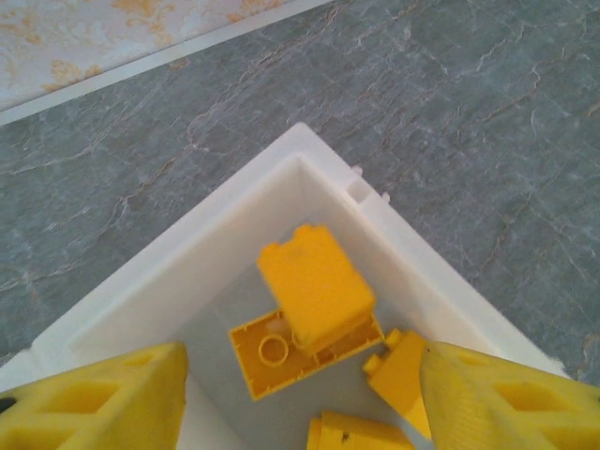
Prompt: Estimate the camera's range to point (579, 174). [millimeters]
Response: Roughly 206 mm.

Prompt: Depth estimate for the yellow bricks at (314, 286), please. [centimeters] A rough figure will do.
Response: It's about 14 cm away.

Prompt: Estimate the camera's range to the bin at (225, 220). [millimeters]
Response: I'd say 129 mm.

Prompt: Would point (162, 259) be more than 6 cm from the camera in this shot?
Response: Yes.

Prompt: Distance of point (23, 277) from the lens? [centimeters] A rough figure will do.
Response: Roughly 21 cm from the viewpoint.

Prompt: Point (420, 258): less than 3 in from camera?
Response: No.

